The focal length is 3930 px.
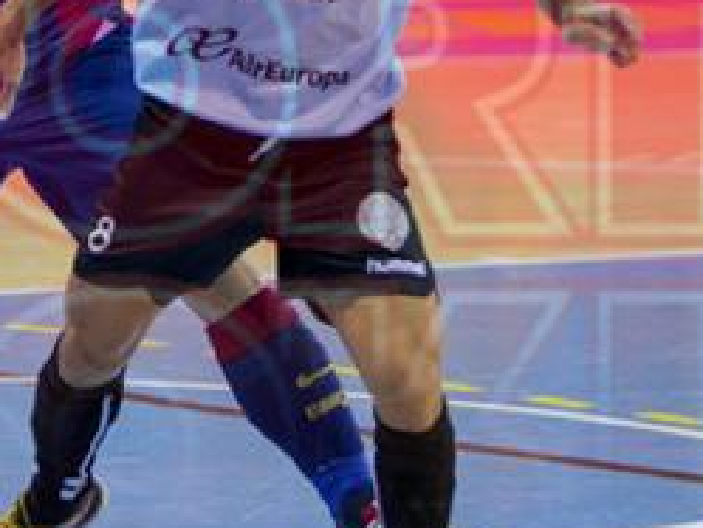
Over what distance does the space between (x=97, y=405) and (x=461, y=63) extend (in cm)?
1173

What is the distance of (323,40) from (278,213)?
13.9 inches

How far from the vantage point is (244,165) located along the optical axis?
775cm

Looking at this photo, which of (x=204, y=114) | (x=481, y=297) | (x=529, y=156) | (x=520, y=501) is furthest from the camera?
(x=529, y=156)

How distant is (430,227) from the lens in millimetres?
14399

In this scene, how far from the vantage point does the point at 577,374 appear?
11.3 meters

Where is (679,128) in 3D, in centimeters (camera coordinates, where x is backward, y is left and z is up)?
(-1745, -145, 60)

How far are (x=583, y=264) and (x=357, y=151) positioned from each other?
5883mm

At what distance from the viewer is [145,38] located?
7897mm

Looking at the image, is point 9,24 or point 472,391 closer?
point 9,24

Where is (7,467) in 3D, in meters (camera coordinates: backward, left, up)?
(-9.66, 0.85, -0.50)

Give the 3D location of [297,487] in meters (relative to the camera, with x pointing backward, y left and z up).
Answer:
(-9.45, 0.13, -0.53)

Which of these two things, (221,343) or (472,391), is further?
(472,391)

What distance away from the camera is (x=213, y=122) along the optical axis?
7769 mm

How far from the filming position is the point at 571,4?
24.1ft

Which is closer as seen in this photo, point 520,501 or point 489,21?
point 520,501

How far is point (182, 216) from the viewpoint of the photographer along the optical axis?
307 inches

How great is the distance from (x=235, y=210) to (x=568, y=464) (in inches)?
89.8

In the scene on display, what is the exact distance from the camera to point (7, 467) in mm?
9661

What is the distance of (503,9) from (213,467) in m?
13.3

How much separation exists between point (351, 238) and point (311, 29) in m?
0.42

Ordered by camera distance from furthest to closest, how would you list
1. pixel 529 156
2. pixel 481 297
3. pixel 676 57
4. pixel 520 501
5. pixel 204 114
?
pixel 676 57 > pixel 529 156 > pixel 481 297 > pixel 520 501 > pixel 204 114

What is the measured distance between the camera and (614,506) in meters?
9.25
